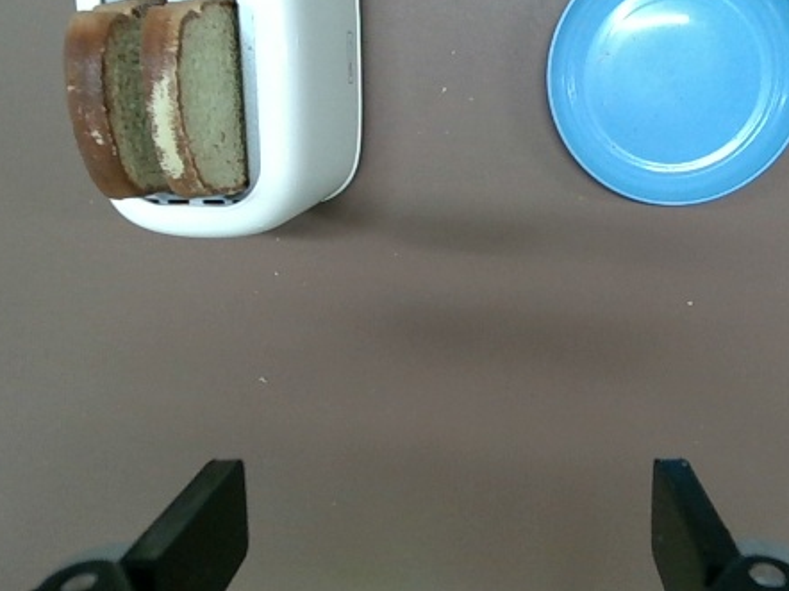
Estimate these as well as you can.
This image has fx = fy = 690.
left-right and up-down from the tool axis to the slice at (190, 43) ... 14 cm left / 13 cm up.
left-right and up-down from the tool axis to the blue plate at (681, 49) ... 15 cm right / 16 cm up.
TCP to the blue plate along tool axis ... 38 cm.
the slice at (190, 43) axial distance ahead of gripper ... 20 cm.
